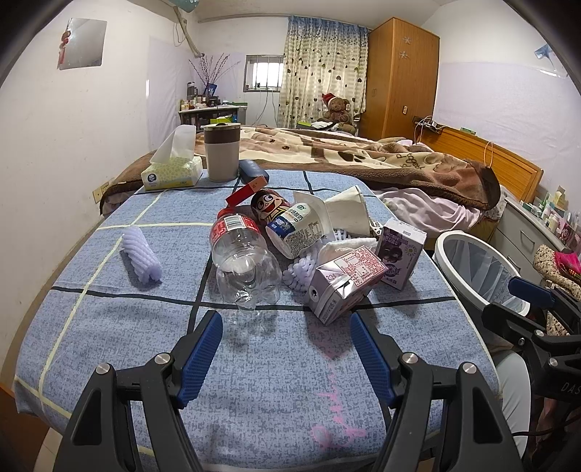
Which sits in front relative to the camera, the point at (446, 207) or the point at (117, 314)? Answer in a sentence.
The nearer to the camera, of the point at (446, 207) and the point at (117, 314), is the point at (117, 314).

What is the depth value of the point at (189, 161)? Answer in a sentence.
Seen from the camera, the point at (189, 161) lies at a depth of 17.9 inches.

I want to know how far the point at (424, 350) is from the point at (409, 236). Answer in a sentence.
The point at (424, 350) and the point at (409, 236) are 4.9 inches apart.

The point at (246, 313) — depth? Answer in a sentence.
As far as I can tell, the point at (246, 313) is 8.3 inches from the camera.

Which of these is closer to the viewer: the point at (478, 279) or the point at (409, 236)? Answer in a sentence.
Depth-wise, of the point at (478, 279) and the point at (409, 236), the nearer is the point at (409, 236).

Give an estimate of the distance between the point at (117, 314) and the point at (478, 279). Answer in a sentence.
distance from the point at (117, 314) to the point at (478, 279) is roughly 26.2 inches

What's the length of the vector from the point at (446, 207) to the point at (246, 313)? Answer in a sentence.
The estimated distance from the point at (246, 313) to the point at (446, 207) is 34.0 inches.

